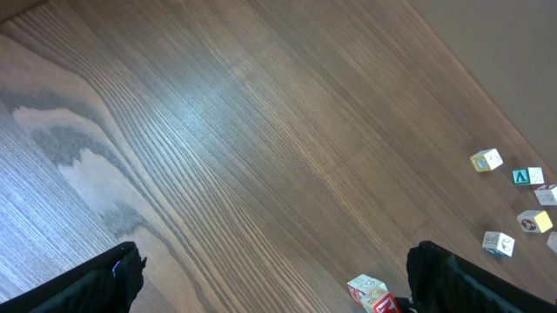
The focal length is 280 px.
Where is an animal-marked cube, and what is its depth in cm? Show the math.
Position in the image: (498, 244)
Edge pixels: (496, 254), (500, 232)
Size in pixels = √((500 - 496)² + (254 - 232)²) = 22 px
Actual size ≈ 3.8 cm
Depth = focal length × actual size / size in pixels = 280 × 3.8 / 22 = 48.4 cm
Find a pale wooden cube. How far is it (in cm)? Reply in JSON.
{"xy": [362, 283], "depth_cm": 39.8}
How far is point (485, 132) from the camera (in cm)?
53.2
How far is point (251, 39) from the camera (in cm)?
46.4
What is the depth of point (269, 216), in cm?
41.6
